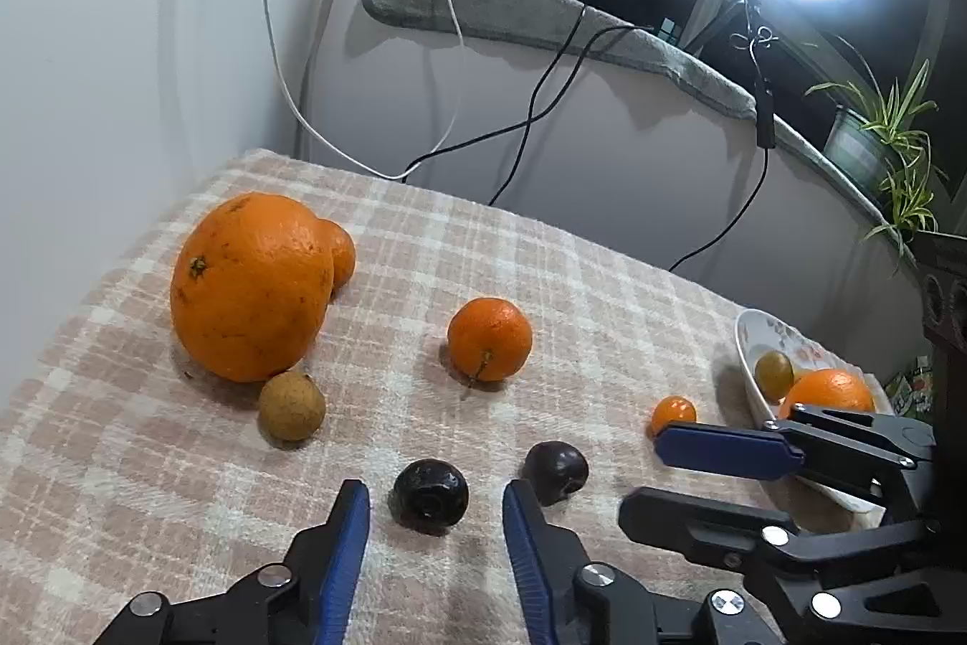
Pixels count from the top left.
If a finger tracing straight across the picture must touch the larger orange fruit near x=251, y=282 before the dark wrinkled fruit near x=554, y=466, does it start from the left or right?
=> left
Working up from the photo's lower edge, would the dark wrinkled fruit near x=554, y=466 be met later than the larger orange fruit near x=251, y=282?
=> no
Which direction, right or left in the image, do you nudge the larger orange fruit near x=251, y=282 to move it farther from the large orange near x=490, y=333?
=> left
If the picture were mirrored top-to-bottom, would the dark wrinkled fruit near x=554, y=466 then sit nearer the top edge than the large orange near x=490, y=333?
=> yes
